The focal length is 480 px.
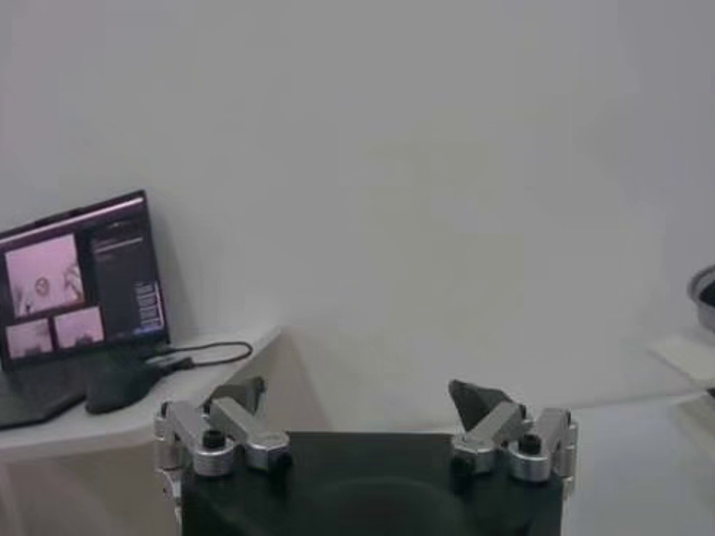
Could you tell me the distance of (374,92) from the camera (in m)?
0.71

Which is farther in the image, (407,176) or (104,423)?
(407,176)

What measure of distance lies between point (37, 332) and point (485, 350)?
775 mm

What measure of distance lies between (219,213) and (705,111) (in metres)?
0.70

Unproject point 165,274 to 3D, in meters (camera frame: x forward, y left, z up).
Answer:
(0.818, 0.334, -0.011)

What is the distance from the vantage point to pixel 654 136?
0.64m

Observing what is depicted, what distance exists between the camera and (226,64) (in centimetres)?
75.0

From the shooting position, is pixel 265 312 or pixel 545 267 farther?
pixel 265 312

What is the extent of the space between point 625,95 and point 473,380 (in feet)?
1.46

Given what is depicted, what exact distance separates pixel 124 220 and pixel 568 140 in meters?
0.69

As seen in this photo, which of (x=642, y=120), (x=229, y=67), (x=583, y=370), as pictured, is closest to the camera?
(x=642, y=120)

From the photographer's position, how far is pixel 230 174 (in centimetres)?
77.2

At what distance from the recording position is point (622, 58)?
0.64 m

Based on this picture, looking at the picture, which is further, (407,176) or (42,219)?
(42,219)

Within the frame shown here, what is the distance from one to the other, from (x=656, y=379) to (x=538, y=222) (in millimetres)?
272

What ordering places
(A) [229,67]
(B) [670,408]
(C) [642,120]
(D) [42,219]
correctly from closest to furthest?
(B) [670,408]
(C) [642,120]
(A) [229,67]
(D) [42,219]

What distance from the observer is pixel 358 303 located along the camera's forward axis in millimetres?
752

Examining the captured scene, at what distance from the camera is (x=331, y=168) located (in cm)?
73.7

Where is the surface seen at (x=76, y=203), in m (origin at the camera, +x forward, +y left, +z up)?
(0.840, 0.507, 0.117)

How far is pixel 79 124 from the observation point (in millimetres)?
818

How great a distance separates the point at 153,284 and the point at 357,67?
47.0cm

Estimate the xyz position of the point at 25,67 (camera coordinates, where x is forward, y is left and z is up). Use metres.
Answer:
(0.825, 0.592, 0.356)

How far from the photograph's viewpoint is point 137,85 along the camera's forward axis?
0.79 meters
